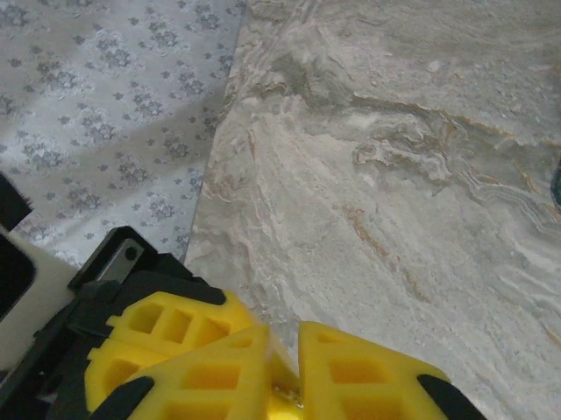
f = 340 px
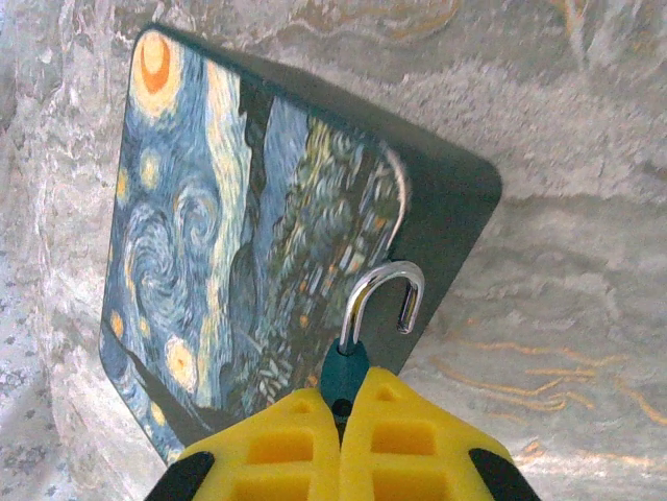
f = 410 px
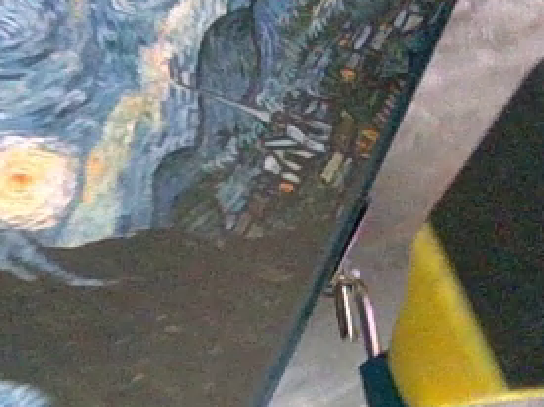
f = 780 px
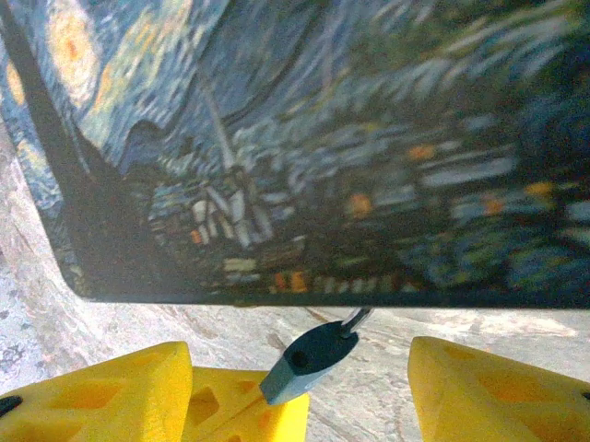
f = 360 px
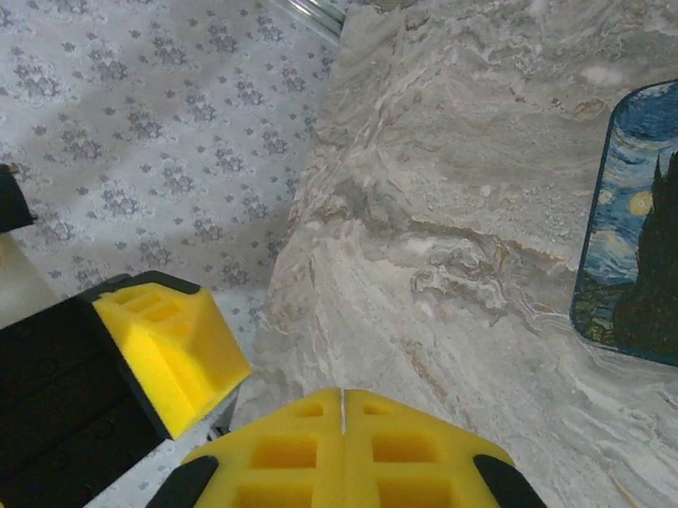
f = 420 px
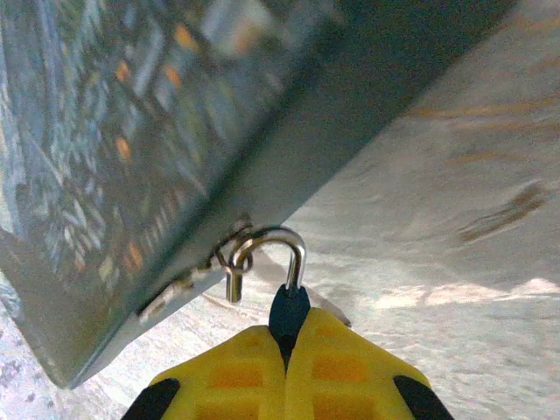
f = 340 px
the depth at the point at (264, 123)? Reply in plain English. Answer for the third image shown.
Around 6.5 inches.
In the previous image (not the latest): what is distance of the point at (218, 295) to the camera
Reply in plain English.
The point at (218, 295) sits about 26.0 inches away.
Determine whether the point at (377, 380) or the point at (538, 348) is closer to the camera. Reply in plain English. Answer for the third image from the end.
Pretty sure it's the point at (538, 348).
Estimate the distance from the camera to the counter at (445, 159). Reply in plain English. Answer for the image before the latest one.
Somewhere near 15.9 inches.
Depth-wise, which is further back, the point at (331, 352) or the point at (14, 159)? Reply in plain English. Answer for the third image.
The point at (331, 352), it's more distant.
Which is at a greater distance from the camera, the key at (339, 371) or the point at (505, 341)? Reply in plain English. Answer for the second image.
Farther: the point at (505, 341)
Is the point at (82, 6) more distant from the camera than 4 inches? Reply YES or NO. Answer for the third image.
YES
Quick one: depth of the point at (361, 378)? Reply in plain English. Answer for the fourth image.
It's 6.0 inches away.
